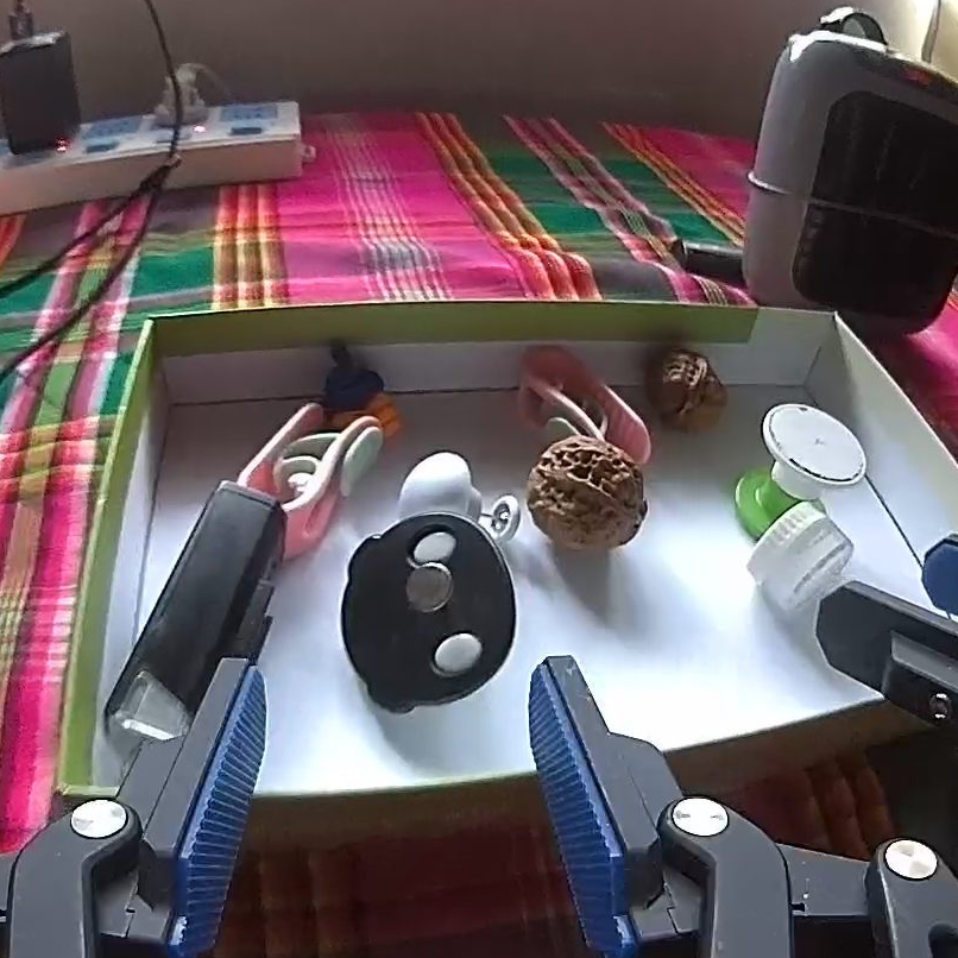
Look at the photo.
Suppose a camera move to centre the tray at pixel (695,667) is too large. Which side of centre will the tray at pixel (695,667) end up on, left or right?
left
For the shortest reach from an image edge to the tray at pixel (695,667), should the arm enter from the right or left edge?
right
